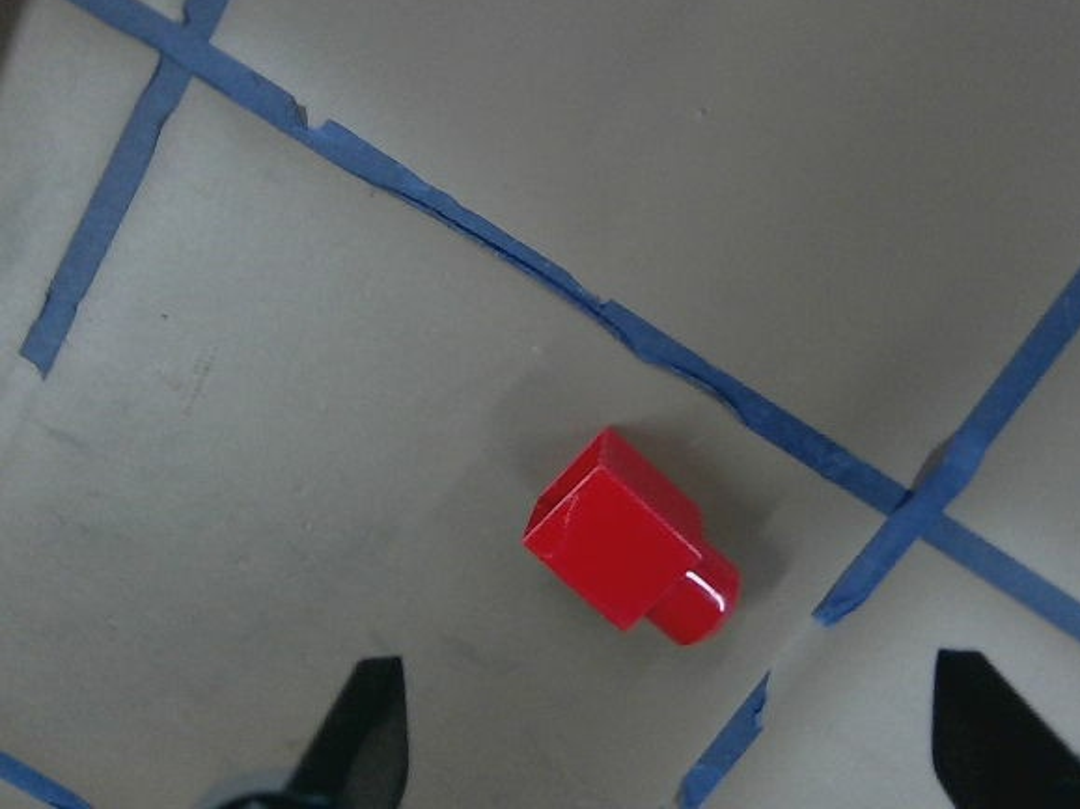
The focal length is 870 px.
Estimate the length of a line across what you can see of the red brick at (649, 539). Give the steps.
Physical size ≈ 4.1 cm
Edge pixels: (588, 605), (689, 497)
Size in pixels = √((689 − 588)² + (605 − 497)²) = 148 px
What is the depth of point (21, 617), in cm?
27.0
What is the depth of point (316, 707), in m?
0.271
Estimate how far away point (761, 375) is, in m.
0.236
